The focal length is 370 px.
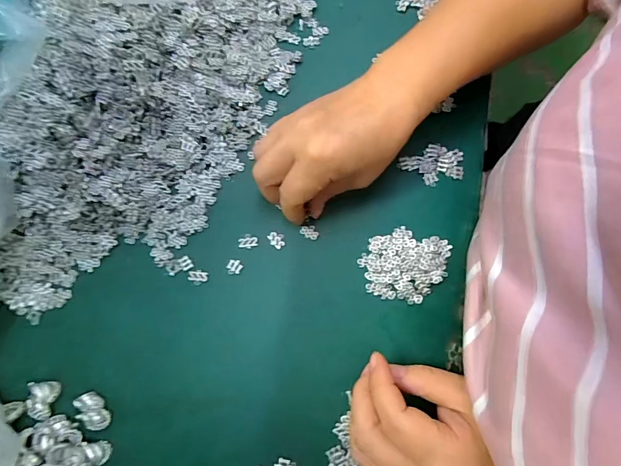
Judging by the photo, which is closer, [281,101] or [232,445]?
[232,445]

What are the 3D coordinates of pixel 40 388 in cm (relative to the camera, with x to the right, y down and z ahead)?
(-19.6, 11.3, 27.1)

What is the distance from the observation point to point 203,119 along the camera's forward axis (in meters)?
0.31

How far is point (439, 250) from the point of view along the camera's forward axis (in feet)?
0.97

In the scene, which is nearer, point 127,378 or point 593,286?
point 593,286

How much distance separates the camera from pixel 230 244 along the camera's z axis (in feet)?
0.99

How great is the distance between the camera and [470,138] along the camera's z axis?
1.029 feet

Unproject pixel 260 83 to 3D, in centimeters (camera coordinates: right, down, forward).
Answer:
(-4.4, -13.1, 32.9)

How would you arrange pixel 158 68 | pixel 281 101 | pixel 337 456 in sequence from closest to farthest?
pixel 337 456 < pixel 158 68 < pixel 281 101

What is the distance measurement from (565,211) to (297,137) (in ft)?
0.52

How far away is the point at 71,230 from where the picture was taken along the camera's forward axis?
0.966 ft

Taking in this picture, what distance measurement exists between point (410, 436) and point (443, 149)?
0.722 feet

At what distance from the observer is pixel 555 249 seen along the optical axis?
0.640 ft

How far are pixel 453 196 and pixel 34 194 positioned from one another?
0.33 m

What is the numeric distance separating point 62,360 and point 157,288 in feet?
0.29

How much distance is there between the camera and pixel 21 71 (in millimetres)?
277

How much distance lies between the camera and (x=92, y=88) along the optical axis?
286mm

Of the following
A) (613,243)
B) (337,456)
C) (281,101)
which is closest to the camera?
(613,243)

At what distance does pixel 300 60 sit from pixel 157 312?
9.75 inches

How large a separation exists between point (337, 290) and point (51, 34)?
290 mm

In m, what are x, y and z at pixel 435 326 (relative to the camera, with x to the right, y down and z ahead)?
(0.096, 0.072, 0.288)

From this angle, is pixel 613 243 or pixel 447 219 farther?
pixel 447 219

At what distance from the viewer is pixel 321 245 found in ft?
0.99
